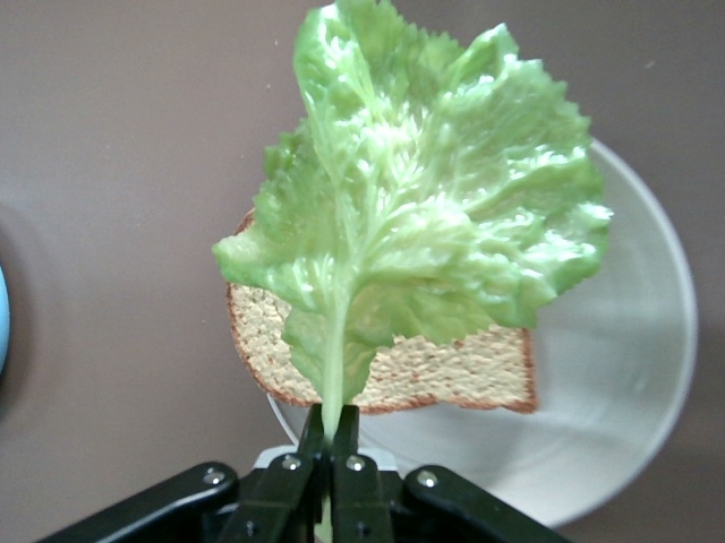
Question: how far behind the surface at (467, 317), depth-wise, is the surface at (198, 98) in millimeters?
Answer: Approximately 131 mm

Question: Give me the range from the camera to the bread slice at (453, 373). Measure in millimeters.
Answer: Approximately 197 mm

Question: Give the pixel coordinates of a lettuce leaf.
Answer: (420, 226)

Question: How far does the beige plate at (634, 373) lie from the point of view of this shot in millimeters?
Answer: Approximately 181 mm

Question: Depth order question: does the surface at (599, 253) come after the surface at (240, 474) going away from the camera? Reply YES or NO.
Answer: NO

